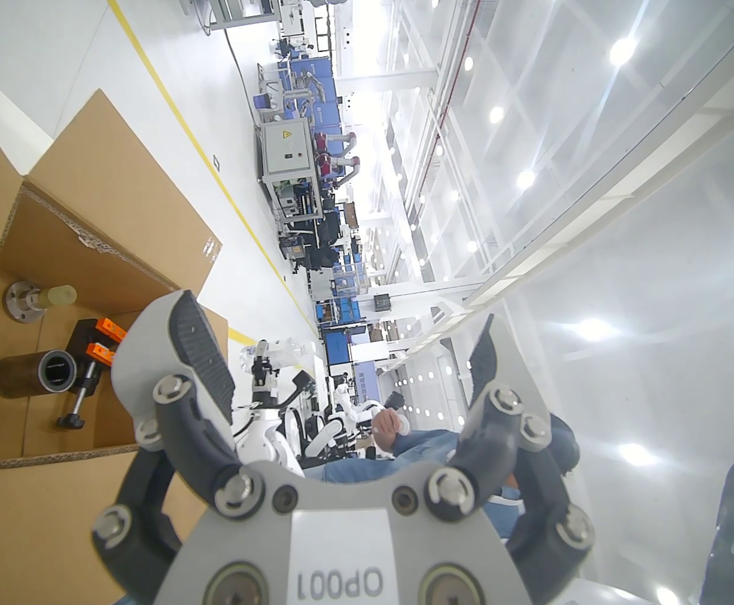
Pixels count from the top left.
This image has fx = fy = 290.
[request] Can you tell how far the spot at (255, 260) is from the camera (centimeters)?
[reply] 327.6cm.
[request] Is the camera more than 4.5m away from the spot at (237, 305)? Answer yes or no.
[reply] No.
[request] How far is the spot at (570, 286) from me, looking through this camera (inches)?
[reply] 129.3in.
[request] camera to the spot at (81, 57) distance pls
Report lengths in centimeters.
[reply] 107.8cm.
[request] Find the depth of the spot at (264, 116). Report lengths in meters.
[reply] 4.219m.
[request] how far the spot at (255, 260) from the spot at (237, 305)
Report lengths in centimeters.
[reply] 90.1cm.
